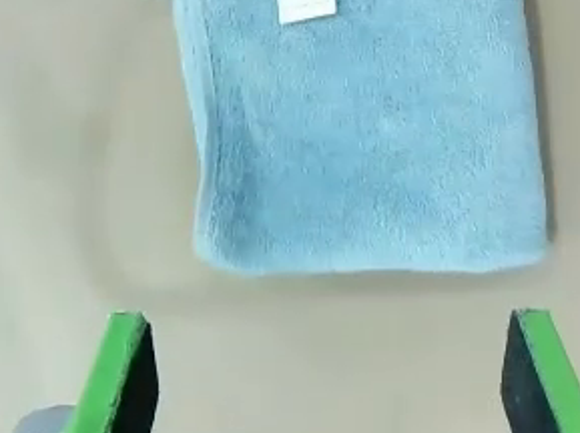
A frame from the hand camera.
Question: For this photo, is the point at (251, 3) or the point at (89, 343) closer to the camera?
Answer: point at (251, 3)

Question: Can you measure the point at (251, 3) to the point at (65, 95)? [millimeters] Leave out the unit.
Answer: 164

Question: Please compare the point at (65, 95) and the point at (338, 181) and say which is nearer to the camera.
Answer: point at (338, 181)

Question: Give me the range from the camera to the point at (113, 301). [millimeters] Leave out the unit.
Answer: 477

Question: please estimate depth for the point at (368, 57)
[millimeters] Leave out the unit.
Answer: 316

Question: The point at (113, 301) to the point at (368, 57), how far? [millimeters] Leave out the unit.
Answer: 257

